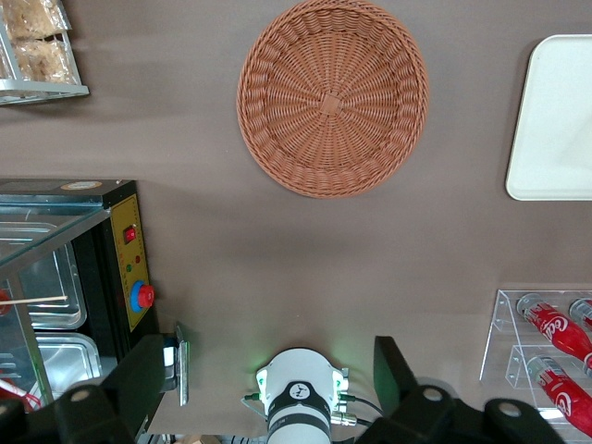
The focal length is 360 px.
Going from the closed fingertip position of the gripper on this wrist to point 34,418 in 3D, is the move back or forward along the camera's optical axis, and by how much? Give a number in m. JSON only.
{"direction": "back", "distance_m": 0.061}

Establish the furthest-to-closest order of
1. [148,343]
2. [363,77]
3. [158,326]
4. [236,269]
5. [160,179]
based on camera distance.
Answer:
[158,326]
[236,269]
[160,179]
[363,77]
[148,343]

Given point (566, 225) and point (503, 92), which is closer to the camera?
point (503, 92)

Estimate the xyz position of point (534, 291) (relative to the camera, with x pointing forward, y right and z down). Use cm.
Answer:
(71.6, 47.3, 13.1)

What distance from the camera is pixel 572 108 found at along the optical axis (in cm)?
59.7

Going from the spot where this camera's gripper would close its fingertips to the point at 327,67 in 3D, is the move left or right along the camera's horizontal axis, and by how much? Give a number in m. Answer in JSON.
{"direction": "right", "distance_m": 0.059}

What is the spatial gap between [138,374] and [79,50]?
0.648 m

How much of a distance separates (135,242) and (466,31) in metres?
0.662

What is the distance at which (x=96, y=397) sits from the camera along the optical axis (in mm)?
105

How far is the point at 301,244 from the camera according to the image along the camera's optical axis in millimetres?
692

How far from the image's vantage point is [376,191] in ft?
2.148

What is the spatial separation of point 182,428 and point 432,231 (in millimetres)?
739

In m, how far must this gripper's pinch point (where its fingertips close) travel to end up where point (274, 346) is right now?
0.645

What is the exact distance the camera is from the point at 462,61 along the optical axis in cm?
57.9

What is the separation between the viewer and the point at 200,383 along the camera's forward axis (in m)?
0.812

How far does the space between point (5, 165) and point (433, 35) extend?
779 mm

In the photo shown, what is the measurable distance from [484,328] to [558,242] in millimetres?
223

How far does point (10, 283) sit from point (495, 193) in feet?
2.419

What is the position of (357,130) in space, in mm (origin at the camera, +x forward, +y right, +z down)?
(605, 99, -162)

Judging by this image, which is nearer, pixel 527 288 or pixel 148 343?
pixel 148 343

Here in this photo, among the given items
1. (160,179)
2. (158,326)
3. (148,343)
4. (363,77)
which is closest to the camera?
(148,343)

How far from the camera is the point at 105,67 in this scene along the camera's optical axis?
1.944ft

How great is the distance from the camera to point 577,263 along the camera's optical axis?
0.693 metres

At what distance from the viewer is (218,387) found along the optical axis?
0.815m

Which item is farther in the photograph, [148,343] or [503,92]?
[503,92]

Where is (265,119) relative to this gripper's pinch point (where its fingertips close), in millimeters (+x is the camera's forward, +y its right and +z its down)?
(431, -43, -230)

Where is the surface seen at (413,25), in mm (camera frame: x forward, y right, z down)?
(562, 182, -318)
